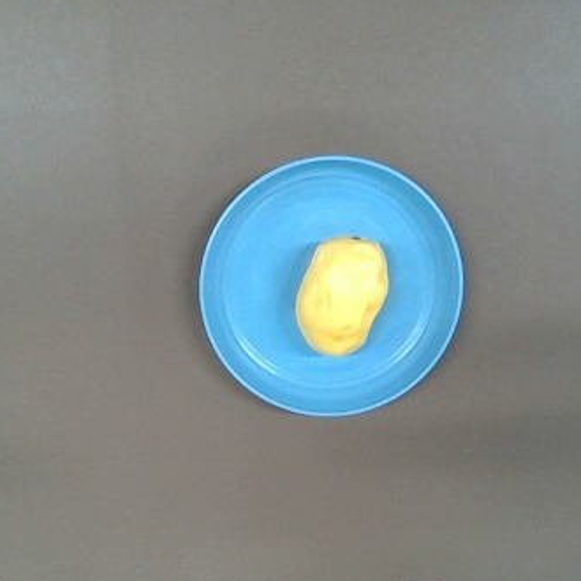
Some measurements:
longest extent of the yellow potato near [342, 296]: 88 mm
estimated width of the light-blue plate near [249, 296]: 201 mm
true width of the yellow potato near [342, 296]: 60 mm
